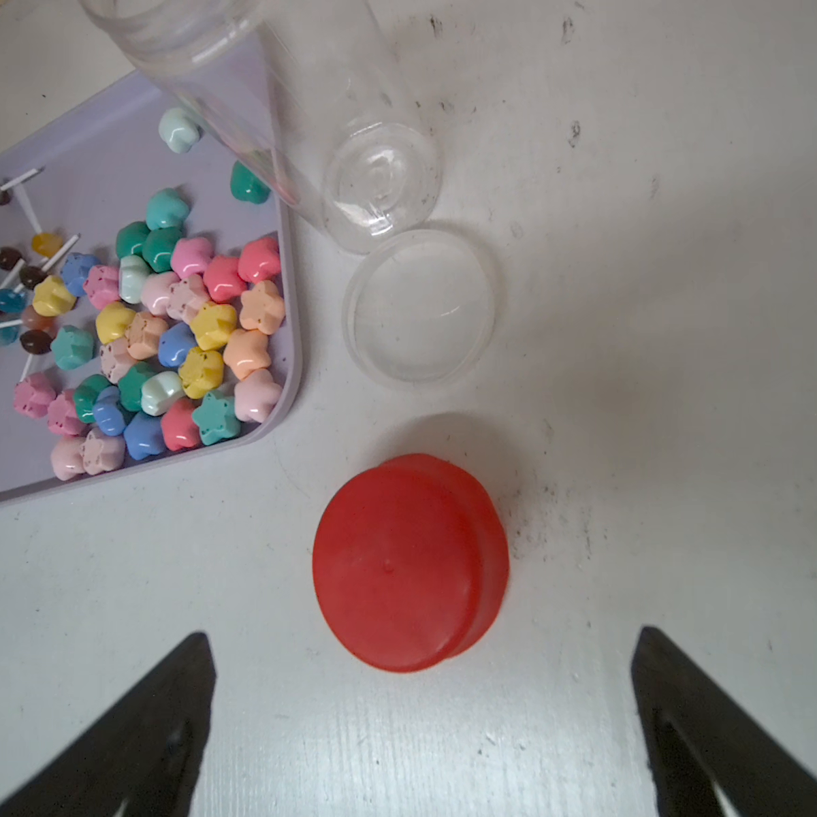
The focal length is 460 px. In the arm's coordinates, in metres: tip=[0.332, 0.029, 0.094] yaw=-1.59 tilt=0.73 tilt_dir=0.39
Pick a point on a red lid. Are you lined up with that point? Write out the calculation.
Red lid: at (411, 549)
Going straight down, the gripper lands at: (472, 603)
Offset right in the picture ≈ -0.020 m
Offset up in the picture ≈ 0.015 m
Picture right, in the arm's axes = (cos(yaw), sin(yaw)) = (cos(-1.59), sin(-1.59)) = (-0.019, -1.000)
Picture up, in the arm's axes = (-sin(yaw), cos(yaw)) = (1.000, -0.019)
Move = offset right * picture right + offset up * picture up = -0.020 * (-0.019, -1.000) + 0.015 * (1.000, -0.019) = (0.015, 0.020) m
Target = tip + move = (0.332, 0.029) + (0.015, 0.020) = (0.347, 0.049) m
Length of the move = sqrt(0.015^2 + 0.020^2) = 0.025 m
Lined up (within 0.02 m)? 0.025 >= 0.02, so no
